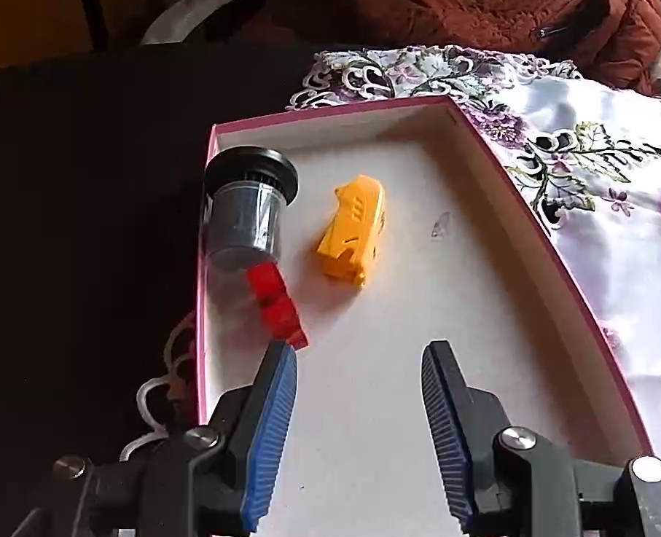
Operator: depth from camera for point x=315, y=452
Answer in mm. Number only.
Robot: 199
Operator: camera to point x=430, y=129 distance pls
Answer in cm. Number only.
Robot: 34.1
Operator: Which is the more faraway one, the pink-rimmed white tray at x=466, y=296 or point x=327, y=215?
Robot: point x=327, y=215
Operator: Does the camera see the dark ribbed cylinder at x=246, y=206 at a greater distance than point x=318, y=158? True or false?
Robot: false
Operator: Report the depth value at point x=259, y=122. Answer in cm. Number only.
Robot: 32.7
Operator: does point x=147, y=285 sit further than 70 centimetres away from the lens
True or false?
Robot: false
